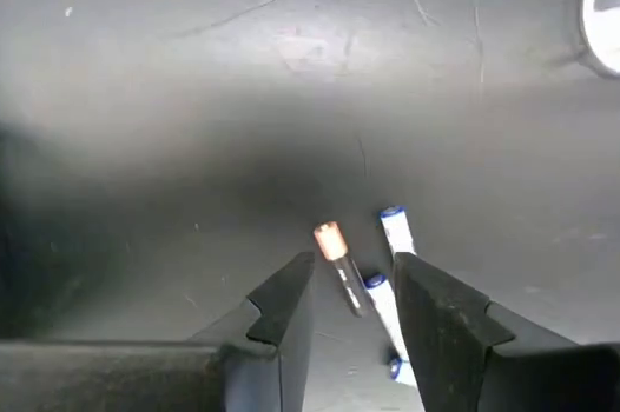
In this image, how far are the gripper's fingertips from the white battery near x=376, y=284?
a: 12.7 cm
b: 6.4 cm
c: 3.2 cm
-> b
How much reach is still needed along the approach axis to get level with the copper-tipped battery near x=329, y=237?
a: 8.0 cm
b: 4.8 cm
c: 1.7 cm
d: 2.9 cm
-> b
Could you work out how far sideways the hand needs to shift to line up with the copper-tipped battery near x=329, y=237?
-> 0.6 cm left
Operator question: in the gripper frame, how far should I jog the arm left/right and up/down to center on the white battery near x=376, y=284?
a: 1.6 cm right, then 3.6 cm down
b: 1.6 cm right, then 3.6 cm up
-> a
